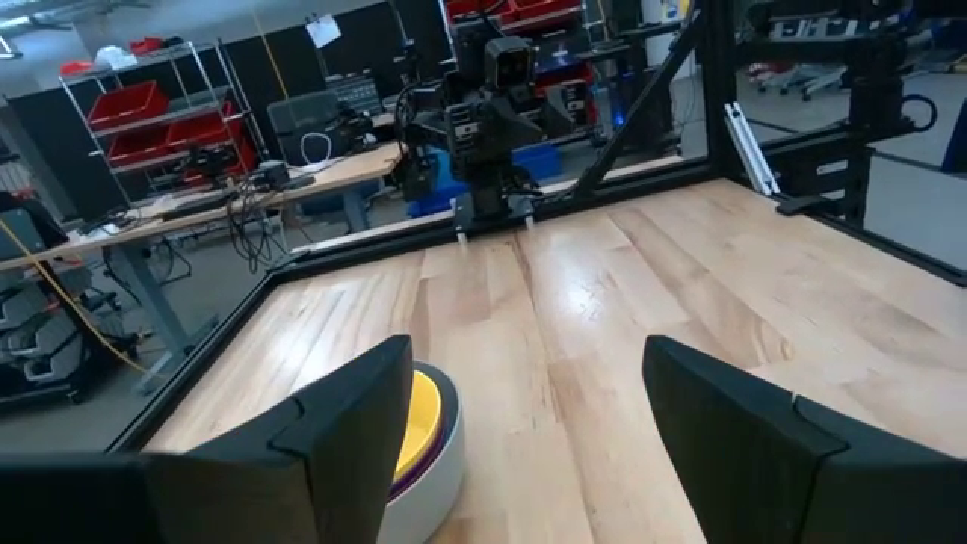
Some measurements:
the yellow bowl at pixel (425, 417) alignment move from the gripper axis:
left 48 mm; down 127 mm
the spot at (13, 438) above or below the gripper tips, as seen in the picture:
below
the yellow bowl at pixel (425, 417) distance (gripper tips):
204 mm
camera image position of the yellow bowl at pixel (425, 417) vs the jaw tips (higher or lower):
lower
